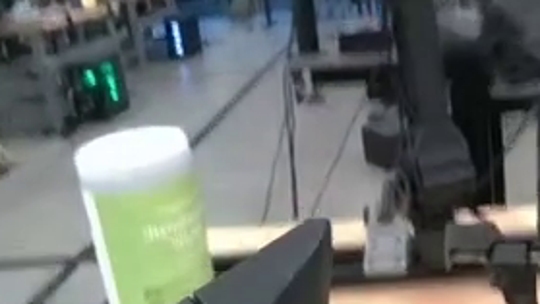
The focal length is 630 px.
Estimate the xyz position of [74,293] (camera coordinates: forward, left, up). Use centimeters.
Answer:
(261.1, 72.1, -53.6)

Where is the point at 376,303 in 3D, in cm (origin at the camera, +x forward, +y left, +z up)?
(69.0, -11.9, -16.7)

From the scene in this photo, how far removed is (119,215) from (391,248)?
0.31 meters

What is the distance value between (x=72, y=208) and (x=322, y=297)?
3532mm

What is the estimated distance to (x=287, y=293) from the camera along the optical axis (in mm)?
81

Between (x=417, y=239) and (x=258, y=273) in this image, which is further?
(x=417, y=239)

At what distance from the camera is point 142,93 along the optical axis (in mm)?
5431

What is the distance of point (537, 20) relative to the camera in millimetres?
433

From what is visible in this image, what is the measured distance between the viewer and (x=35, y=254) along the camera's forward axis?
3.02 metres

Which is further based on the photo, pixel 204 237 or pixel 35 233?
pixel 35 233

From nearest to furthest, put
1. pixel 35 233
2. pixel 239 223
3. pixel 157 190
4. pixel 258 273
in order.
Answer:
pixel 258 273, pixel 157 190, pixel 239 223, pixel 35 233

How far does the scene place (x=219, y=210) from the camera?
10.279ft

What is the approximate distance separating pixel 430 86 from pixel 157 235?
12.55 inches

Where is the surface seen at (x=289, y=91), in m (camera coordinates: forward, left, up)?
(1.420, -0.048, 0.134)

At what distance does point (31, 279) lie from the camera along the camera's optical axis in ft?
9.14

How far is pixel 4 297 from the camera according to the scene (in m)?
2.69

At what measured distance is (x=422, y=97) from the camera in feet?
2.21

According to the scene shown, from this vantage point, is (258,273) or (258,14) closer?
(258,273)

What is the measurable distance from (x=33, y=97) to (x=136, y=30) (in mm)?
1357

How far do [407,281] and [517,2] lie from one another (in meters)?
0.38

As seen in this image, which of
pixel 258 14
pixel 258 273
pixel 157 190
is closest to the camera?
pixel 258 273

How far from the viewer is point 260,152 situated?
383.9cm

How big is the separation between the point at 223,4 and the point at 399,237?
542.8cm
